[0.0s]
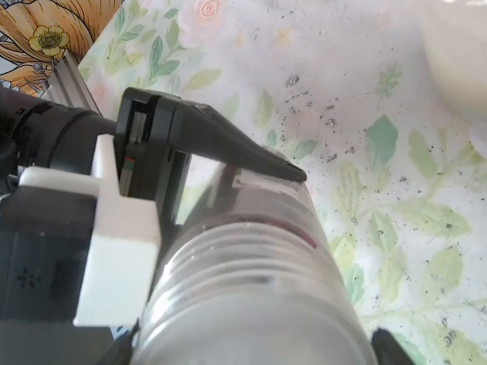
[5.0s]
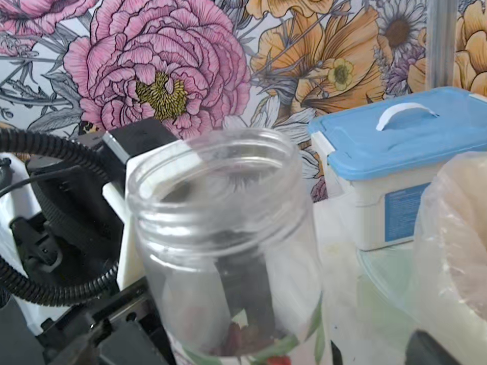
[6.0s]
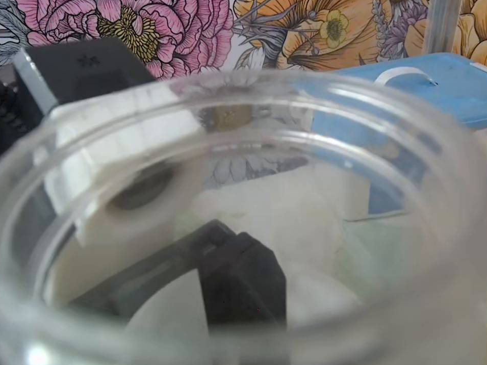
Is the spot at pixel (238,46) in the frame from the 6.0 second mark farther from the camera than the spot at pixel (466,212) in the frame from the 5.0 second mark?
yes

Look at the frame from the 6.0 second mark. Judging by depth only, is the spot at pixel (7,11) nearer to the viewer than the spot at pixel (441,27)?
yes

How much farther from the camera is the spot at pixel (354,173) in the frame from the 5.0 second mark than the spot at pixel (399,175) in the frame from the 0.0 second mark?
20.3 centimetres

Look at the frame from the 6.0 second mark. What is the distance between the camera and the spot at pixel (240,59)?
61.0 centimetres

